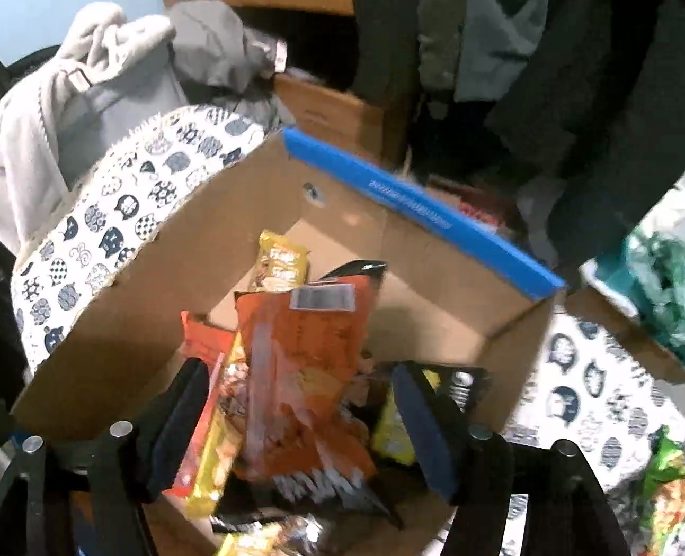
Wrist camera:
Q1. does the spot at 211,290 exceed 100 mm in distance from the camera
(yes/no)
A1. Yes

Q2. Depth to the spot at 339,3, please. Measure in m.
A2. 0.446 m

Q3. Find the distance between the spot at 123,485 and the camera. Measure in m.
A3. 0.045 m

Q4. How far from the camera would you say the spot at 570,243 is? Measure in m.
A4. 0.333 m

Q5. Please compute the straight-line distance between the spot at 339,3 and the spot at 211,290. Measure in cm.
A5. 56.4 cm

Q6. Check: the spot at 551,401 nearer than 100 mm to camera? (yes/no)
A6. No

